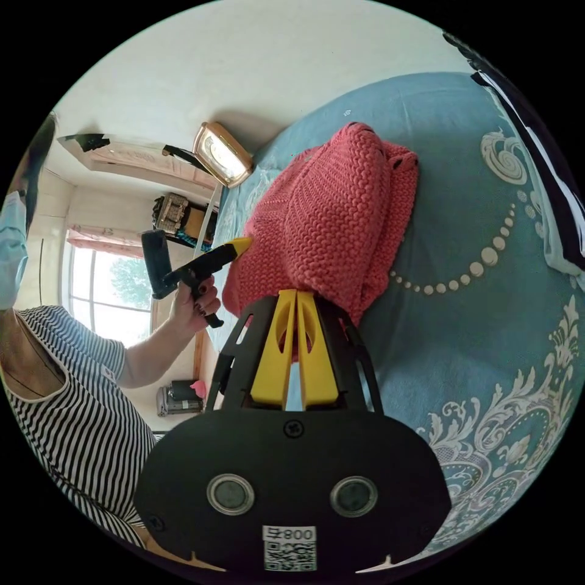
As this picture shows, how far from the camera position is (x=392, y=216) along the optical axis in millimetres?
170

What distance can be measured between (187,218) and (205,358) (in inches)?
108.64

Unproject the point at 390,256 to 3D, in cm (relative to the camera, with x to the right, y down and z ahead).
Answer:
(11.0, -4.9, 17.9)

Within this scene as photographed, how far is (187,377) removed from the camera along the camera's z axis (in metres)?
3.369

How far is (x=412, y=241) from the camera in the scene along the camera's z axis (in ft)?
0.566

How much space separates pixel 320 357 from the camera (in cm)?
7.5

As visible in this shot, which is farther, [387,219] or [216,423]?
[387,219]

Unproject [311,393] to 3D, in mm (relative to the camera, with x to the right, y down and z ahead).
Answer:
(6, 38, 62)

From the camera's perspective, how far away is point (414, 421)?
13.5 cm

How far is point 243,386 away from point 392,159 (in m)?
0.272

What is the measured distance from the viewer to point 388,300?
19.1cm

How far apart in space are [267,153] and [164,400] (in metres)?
4.483

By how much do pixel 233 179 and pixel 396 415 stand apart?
46.94 inches

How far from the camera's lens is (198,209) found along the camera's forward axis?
207.0 centimetres

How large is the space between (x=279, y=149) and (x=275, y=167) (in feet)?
0.351

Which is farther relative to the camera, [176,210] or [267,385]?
[176,210]

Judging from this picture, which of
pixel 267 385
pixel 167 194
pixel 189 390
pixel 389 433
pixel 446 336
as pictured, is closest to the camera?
pixel 389 433

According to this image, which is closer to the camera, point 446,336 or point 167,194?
point 446,336

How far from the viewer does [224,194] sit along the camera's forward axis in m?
0.973

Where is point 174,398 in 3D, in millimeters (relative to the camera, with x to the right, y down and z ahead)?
(-2652, 2178, 2770)

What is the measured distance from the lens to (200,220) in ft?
6.923

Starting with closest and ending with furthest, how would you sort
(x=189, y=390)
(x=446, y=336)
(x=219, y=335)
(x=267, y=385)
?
(x=267, y=385), (x=446, y=336), (x=219, y=335), (x=189, y=390)

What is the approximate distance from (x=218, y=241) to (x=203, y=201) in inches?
61.96
